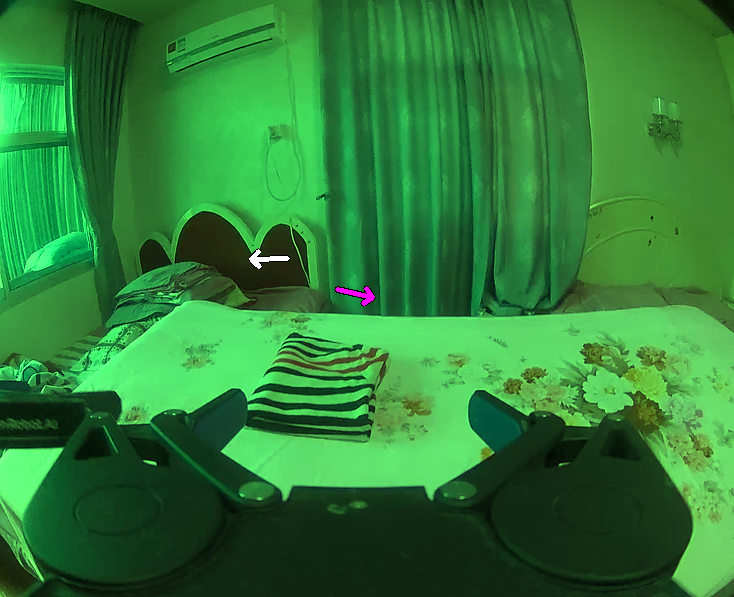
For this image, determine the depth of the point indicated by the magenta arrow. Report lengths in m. 1.96
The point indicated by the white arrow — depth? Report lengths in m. 2.05
